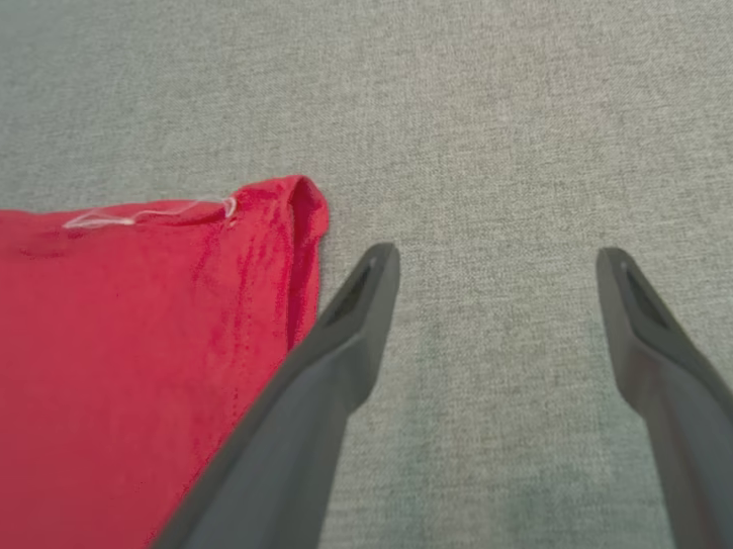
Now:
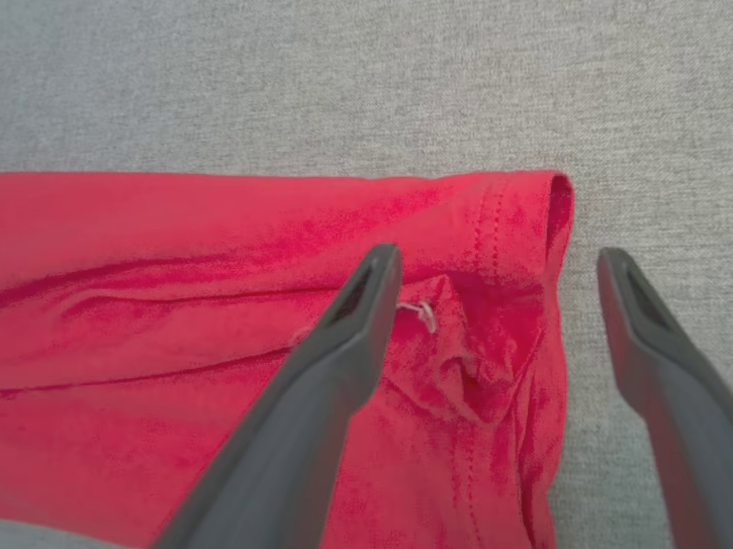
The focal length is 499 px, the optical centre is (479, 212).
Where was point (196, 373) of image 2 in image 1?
out of view
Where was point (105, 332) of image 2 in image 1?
out of view
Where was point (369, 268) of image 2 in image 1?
on the gripper
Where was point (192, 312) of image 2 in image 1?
out of view
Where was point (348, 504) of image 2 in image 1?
out of view
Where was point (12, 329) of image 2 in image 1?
out of view
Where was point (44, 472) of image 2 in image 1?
out of view
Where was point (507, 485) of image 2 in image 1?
out of view
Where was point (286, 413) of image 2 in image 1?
on the gripper
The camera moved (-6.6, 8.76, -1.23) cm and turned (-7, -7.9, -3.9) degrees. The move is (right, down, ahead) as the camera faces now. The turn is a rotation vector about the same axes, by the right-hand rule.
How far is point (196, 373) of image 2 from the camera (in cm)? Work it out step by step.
Match in image 1: out of view, so can't triangulate
Depth ≈ 16.7 cm
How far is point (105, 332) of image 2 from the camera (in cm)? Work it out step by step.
Match in image 1: out of view, so can't triangulate
Depth ≈ 17.3 cm
